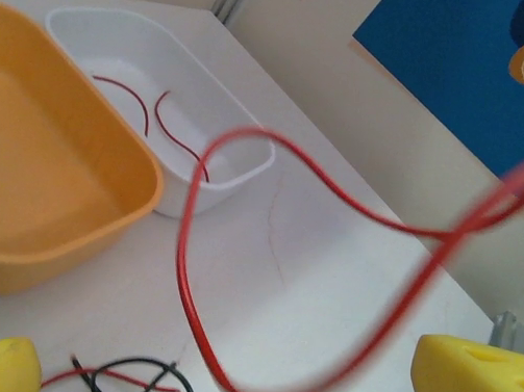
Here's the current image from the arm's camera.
Q1. What side-to-side motion aligns the claw with the white bin at x=198, y=71?
A: 3 centimeters right
B: 3 centimeters left
A1. B

Q2. Compute the depth of the white bin at x=198, y=71 in camera coordinates.
A: 29 centimeters
B: 76 centimeters
C: 124 centimeters
D: 47 centimeters
A2. D

